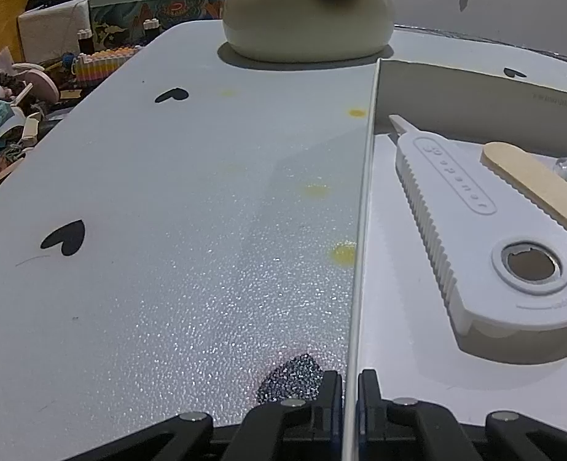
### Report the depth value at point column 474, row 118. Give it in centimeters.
30.6cm

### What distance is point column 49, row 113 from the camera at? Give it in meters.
0.833m

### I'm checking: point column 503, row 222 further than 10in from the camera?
no

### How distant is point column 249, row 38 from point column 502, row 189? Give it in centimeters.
29.1cm

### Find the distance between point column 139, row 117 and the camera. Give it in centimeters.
35.4cm

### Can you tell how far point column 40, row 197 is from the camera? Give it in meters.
0.278m

